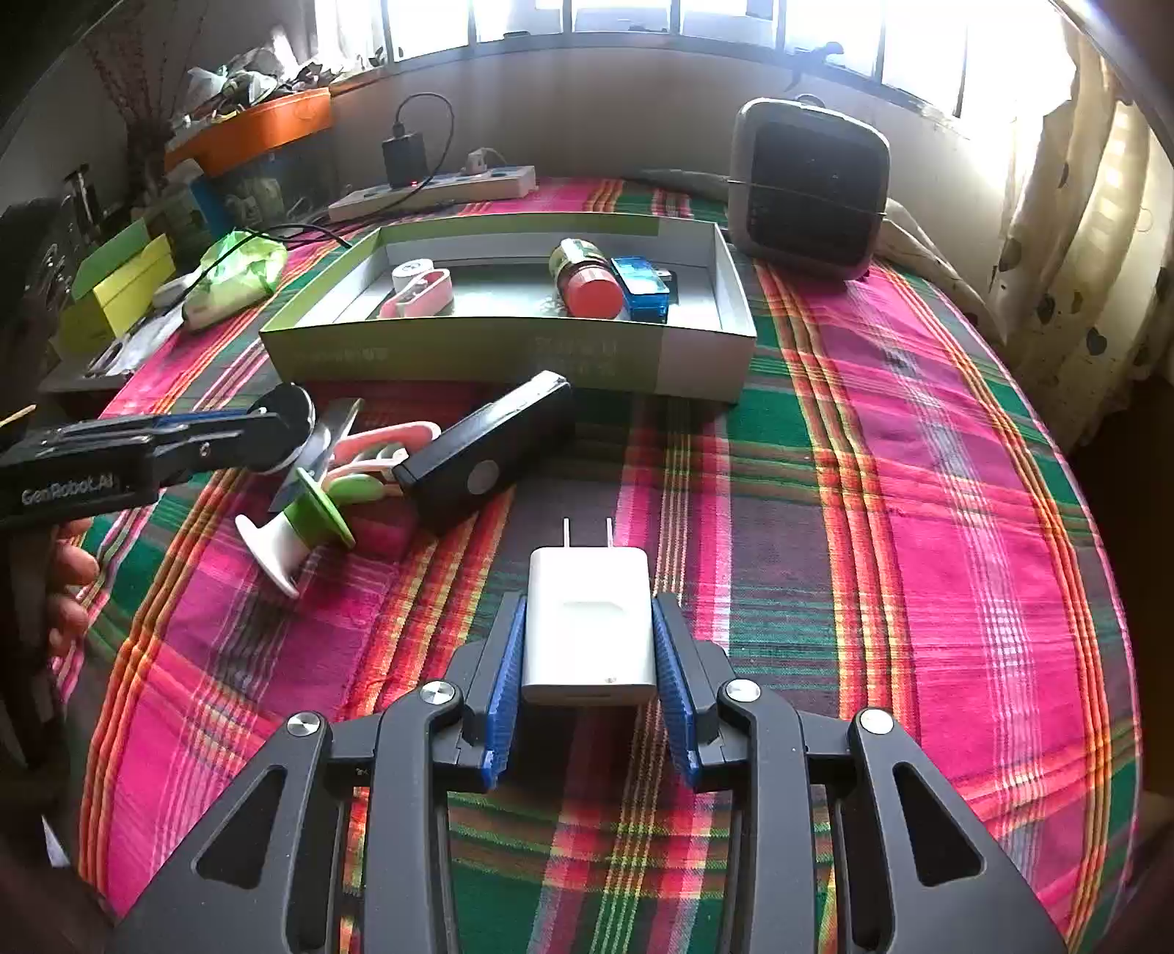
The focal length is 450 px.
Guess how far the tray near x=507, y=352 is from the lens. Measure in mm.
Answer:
180
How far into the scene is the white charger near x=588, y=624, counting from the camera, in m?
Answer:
0.106
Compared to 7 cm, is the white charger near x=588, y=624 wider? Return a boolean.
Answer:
False
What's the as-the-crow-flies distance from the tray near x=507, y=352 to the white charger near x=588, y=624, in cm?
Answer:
12.1
